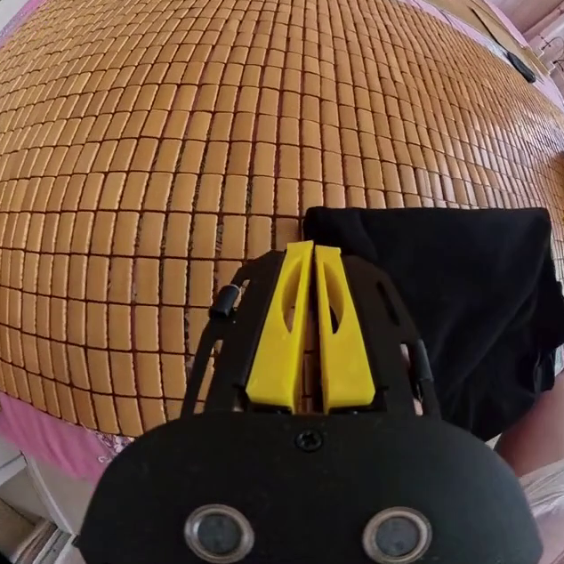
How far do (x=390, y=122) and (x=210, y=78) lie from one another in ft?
0.700

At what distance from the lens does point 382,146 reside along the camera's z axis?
228 mm

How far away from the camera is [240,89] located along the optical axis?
0.681 feet

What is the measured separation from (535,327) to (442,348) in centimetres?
18.9

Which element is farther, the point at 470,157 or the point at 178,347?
the point at 470,157

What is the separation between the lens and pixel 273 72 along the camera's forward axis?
8.37 inches

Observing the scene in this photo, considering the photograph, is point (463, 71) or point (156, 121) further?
point (463, 71)

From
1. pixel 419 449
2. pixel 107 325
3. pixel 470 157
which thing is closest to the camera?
pixel 419 449

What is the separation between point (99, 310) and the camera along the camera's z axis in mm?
175

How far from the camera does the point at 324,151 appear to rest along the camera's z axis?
215mm

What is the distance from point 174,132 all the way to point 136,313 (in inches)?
6.35

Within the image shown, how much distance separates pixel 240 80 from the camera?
0.210 meters

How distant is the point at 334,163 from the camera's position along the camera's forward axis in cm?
21.5

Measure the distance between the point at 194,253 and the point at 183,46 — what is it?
0.843 feet

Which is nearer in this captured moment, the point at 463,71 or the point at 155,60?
the point at 155,60

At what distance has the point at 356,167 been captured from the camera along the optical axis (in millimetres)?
219

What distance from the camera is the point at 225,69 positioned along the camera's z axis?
0.207 m

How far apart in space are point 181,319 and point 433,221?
0.246 meters

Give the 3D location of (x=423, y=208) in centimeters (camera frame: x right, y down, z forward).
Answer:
(14.2, -7.2, 21.8)

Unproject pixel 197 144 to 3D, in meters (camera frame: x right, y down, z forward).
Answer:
(-0.080, -0.119, 0.198)

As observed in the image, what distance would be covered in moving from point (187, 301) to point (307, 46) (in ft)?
1.069

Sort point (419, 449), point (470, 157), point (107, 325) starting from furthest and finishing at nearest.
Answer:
point (470, 157) > point (107, 325) > point (419, 449)

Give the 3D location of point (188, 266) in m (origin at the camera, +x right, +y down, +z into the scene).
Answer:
(-0.073, -0.011, 0.190)
